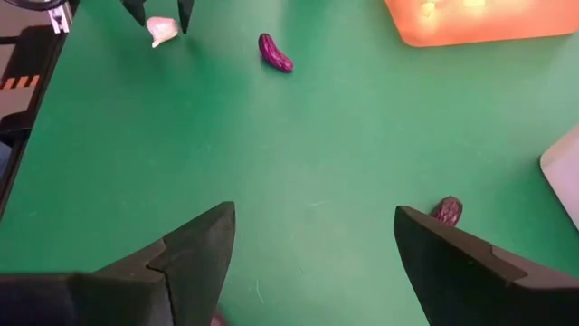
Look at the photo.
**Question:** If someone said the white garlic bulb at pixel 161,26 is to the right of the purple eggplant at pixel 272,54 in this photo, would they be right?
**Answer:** no

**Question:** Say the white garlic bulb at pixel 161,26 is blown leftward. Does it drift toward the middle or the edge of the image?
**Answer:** the edge

